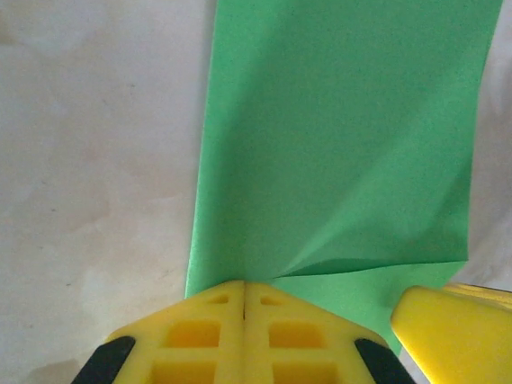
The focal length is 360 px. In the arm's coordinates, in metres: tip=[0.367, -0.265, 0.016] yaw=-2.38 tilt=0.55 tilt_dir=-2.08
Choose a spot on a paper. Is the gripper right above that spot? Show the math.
Paper: at (346, 114)
Where the gripper would land: (244, 299)
Gap right in the image ~ 0.030 m
Gap up in the image ~ 0.047 m
Image right, in the arm's axes = (cos(yaw), sin(yaw)) = (cos(-2.38), sin(-2.38)) = (-0.724, -0.690)
Image up, in the arm's axes = (-sin(yaw), cos(yaw)) = (0.690, -0.724)
Move = gap right * image right + gap up * image up = 0.030 * (-0.724, -0.690) + 0.047 * (0.690, -0.724) = (0.011, -0.055) m
New position = tip + move = (0.367, -0.265) + (0.011, -0.055) = (0.378, -0.320) m
Length of the move = sqrt(0.011**2 + (-0.055)**2) = 0.056 m
Lined up (within 0.02 m)? 0.056 >= 0.02, so no
